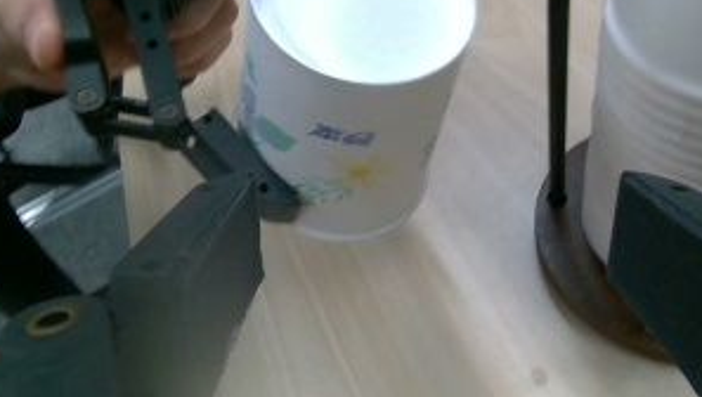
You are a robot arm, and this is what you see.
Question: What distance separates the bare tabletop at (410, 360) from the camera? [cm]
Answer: 21.1

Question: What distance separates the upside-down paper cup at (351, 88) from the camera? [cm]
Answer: 11.3

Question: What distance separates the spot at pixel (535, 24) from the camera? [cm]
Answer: 29.6

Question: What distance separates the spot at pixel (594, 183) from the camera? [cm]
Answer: 17.6

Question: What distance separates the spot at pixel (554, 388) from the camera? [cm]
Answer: 18.8

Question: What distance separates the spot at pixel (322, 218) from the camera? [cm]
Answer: 16.1

